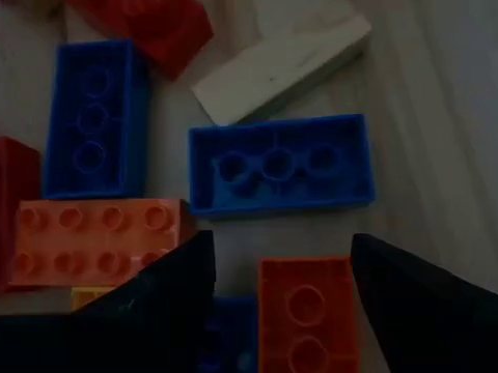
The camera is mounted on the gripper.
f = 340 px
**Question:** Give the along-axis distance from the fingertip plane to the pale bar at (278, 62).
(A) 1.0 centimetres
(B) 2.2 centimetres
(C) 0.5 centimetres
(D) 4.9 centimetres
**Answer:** (D) 4.9 centimetres

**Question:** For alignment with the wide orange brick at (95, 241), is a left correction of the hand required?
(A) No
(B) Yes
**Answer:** (B) Yes

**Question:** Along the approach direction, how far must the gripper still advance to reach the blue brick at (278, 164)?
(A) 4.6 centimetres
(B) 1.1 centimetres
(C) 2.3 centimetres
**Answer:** (C) 2.3 centimetres

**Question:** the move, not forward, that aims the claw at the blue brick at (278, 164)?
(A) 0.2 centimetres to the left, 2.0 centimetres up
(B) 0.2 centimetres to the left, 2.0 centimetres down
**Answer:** (A) 0.2 centimetres to the left, 2.0 centimetres up

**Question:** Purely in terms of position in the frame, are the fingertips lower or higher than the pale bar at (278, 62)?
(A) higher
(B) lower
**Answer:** (B) lower

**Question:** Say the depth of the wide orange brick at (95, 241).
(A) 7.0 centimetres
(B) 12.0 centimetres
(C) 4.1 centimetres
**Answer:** (B) 12.0 centimetres

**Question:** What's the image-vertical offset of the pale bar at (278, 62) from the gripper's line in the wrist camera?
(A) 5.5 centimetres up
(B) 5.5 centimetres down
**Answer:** (A) 5.5 centimetres up

